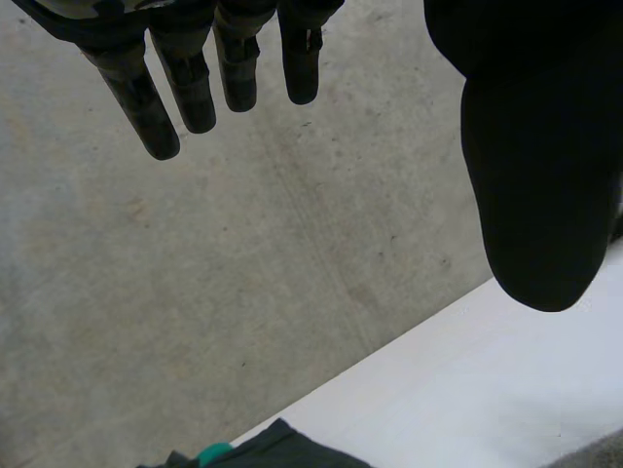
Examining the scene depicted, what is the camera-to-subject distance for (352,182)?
2.327ft

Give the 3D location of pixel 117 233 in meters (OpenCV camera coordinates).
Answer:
(-0.310, -0.006, 0.603)

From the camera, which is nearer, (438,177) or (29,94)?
(29,94)

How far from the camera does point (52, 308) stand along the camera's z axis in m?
0.574

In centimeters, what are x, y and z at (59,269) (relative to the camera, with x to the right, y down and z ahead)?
(-38.7, 4.9, 58.0)

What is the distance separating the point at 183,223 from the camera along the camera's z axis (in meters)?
0.629

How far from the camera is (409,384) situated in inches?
20.53

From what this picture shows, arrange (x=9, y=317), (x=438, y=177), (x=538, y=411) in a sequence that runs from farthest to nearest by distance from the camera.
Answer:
(x=438, y=177)
(x=9, y=317)
(x=538, y=411)

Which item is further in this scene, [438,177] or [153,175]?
[438,177]

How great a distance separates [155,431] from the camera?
1.959 ft

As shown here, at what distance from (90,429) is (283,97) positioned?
62.4 centimetres

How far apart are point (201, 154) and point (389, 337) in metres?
0.468

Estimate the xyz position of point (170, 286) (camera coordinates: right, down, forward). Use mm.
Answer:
(-229, 79, 618)

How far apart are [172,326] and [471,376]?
1.466 feet

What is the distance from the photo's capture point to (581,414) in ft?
1.095

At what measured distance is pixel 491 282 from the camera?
2.444 ft

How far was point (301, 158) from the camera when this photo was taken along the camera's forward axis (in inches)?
27.09

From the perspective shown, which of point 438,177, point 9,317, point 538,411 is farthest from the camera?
point 438,177

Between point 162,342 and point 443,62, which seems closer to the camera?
point 162,342

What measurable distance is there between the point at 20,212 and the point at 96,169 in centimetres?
12.5

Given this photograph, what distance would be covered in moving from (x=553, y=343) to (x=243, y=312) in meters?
0.446

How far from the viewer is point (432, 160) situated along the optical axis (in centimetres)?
75.5

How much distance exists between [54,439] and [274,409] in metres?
0.330
